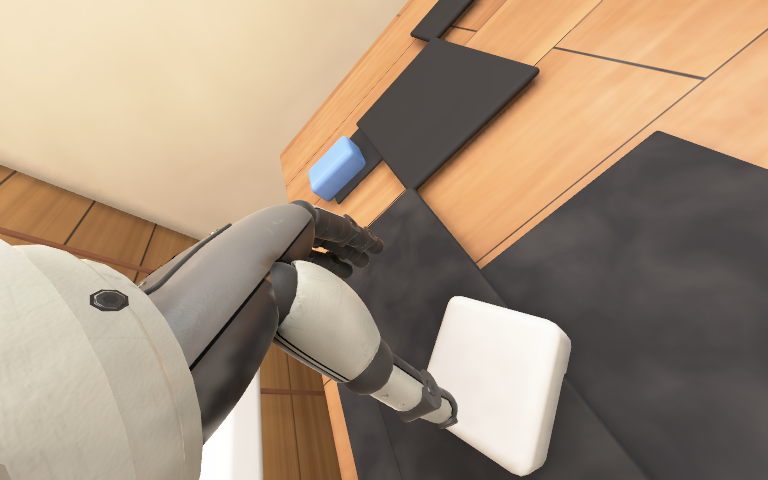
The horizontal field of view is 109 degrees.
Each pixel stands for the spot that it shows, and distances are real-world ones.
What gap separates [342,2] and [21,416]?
86.3 centimetres

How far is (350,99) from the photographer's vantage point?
56.5 centimetres

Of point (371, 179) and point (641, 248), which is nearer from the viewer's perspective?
point (641, 248)

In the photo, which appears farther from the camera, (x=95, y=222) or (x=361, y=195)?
(x=95, y=222)

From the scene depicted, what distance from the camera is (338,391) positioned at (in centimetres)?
27.6

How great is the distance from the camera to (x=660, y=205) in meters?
0.177

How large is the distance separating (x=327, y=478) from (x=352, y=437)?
63.2 cm

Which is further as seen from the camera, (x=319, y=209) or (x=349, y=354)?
(x=319, y=209)

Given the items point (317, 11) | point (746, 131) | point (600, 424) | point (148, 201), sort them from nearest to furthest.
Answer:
point (600, 424) → point (746, 131) → point (317, 11) → point (148, 201)

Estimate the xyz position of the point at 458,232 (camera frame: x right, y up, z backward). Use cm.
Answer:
(7.3, 0.7, -27.1)

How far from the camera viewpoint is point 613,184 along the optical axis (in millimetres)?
199

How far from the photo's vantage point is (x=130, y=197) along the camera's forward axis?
0.773 meters

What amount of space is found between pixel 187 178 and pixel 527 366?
93.6cm

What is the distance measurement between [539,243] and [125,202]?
1.017m

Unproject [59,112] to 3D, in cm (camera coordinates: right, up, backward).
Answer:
(-71.7, 28.2, -61.6)

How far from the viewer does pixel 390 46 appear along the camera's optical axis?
1.802ft

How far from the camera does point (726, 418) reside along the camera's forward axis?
13.0 centimetres

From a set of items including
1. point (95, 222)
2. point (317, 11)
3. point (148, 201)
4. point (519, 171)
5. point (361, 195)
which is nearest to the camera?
point (519, 171)

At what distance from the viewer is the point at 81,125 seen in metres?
0.642

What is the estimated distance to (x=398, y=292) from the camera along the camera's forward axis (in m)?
0.269

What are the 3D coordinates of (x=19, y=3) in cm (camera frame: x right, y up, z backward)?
(-66.2, 43.0, -50.6)

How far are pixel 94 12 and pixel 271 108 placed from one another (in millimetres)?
346
